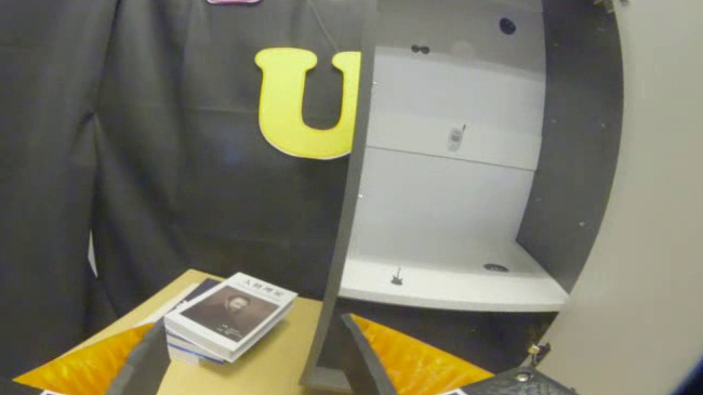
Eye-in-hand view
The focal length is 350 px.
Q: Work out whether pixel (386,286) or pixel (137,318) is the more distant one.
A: pixel (137,318)
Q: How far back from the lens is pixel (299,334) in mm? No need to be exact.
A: 785mm
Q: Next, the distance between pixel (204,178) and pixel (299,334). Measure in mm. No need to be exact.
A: 543mm
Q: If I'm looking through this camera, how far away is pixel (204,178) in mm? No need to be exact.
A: 894mm
